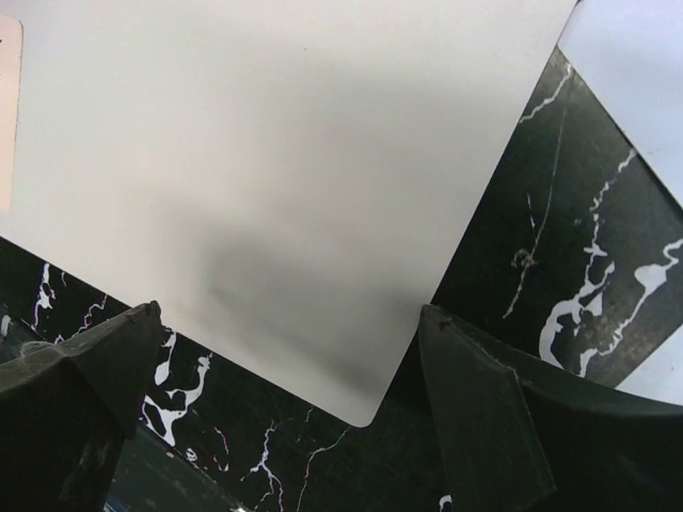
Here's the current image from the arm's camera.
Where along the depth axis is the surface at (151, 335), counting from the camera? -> 138 mm
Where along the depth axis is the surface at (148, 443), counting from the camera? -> 225 mm
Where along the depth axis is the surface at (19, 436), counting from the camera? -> 73 mm
